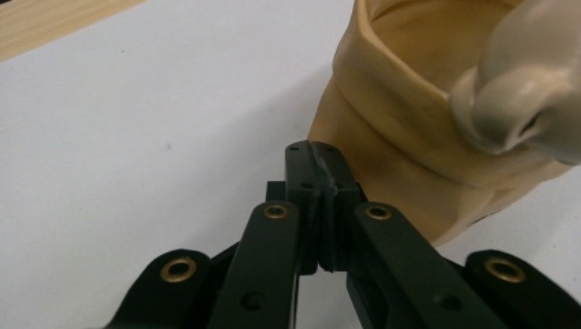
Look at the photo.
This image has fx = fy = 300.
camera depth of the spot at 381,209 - 2.9 inches.
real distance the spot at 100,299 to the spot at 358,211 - 4.0 inches.
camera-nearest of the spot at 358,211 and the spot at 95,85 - The spot at 358,211.
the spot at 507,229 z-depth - 4.8 inches.
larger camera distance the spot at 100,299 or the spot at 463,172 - The spot at 100,299.
